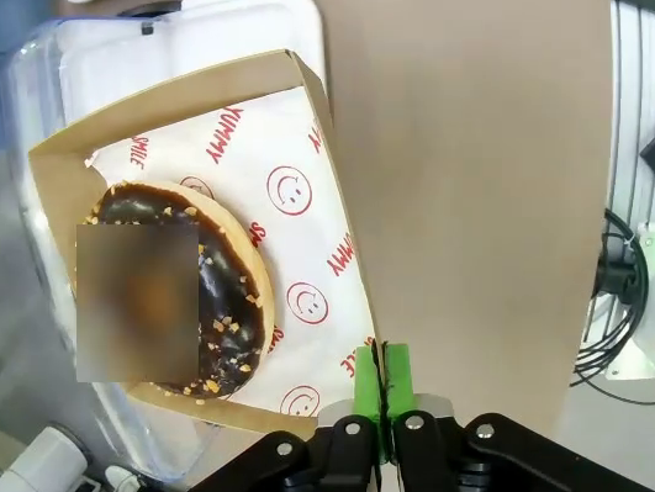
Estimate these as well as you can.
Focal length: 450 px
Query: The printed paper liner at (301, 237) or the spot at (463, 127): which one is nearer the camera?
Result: the printed paper liner at (301, 237)
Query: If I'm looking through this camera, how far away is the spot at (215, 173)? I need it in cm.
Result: about 16.3 centimeters
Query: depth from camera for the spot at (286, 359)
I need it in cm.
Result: about 18.5 centimeters
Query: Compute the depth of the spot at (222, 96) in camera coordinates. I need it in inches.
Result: about 5.8 inches
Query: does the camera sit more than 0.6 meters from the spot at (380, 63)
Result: no
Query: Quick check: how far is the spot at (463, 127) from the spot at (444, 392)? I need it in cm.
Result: about 29.0 centimeters
